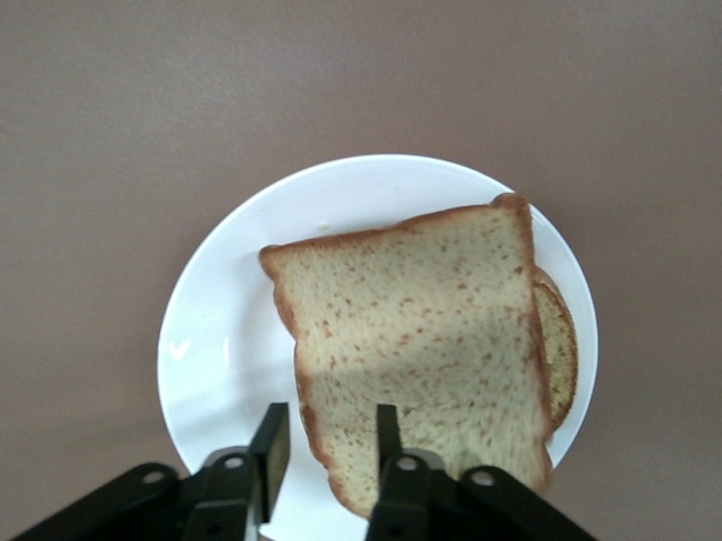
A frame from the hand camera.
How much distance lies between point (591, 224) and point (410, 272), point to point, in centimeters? 12.8cm
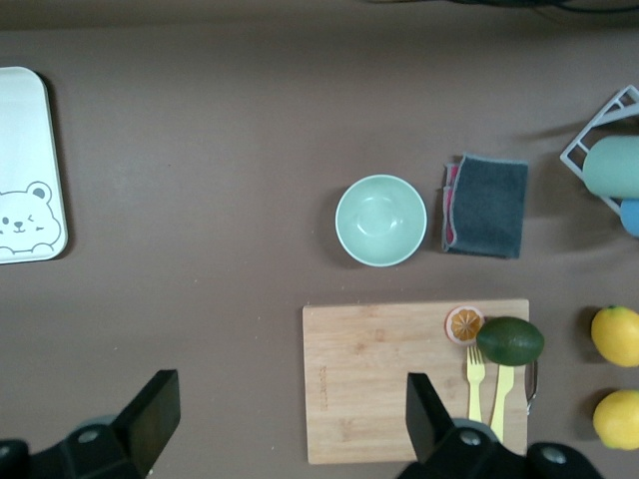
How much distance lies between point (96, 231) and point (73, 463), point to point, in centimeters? 53.9cm
